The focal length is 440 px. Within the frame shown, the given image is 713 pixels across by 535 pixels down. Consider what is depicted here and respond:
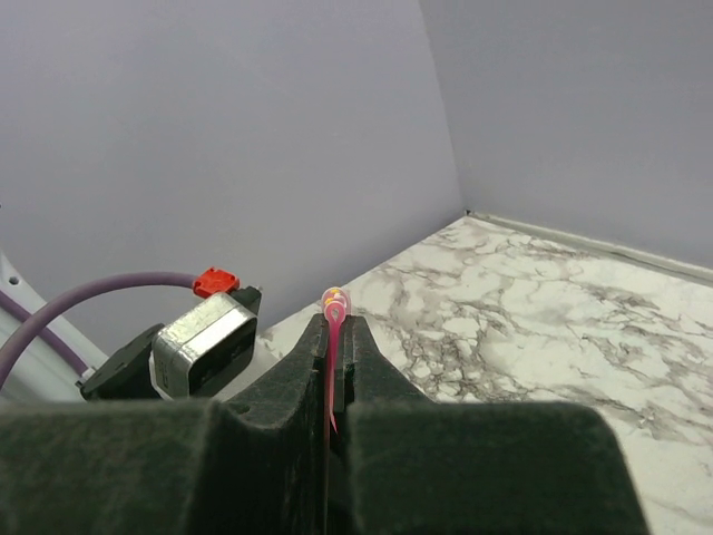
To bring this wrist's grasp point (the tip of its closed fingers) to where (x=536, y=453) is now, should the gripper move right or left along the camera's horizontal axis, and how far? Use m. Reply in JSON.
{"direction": "right", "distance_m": 0.020}

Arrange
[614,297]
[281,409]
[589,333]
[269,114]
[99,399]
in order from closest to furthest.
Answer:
1. [281,409]
2. [99,399]
3. [589,333]
4. [614,297]
5. [269,114]

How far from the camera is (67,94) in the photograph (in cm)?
57.3

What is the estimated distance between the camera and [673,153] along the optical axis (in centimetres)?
55.5

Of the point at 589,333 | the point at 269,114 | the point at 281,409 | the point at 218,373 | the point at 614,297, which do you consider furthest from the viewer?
the point at 269,114

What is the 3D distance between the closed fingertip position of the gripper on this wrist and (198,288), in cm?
9.9

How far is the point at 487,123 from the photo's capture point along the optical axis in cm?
80.2

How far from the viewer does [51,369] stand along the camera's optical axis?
28.0 centimetres

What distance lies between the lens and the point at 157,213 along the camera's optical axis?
0.670m

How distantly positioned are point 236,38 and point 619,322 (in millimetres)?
667

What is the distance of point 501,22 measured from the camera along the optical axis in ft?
2.208

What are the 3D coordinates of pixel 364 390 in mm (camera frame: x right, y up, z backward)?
(1, -23, -83)

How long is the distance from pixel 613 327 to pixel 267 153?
56.8cm

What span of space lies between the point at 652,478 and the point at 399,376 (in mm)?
412

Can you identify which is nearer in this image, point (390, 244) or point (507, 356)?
point (507, 356)

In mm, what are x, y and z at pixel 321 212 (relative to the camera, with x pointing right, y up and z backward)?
(-68, 105, -807)

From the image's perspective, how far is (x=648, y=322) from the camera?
0.530 metres

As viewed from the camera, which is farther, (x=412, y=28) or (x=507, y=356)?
(x=412, y=28)

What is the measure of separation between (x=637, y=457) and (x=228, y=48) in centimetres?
72.4

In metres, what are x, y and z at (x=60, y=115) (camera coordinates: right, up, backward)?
(-0.396, 0.205, -0.576)

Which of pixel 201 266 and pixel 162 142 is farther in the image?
pixel 201 266

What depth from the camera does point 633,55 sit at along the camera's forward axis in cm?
53.9

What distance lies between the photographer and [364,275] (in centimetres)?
83.5

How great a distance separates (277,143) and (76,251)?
34.6 centimetres

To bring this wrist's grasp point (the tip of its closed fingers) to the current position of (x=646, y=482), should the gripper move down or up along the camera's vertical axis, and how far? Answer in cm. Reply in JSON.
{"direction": "down", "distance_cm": 16.7}

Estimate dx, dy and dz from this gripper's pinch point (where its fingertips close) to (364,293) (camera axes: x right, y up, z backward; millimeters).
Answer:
(18, -24, -630)

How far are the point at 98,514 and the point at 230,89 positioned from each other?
72.8 cm
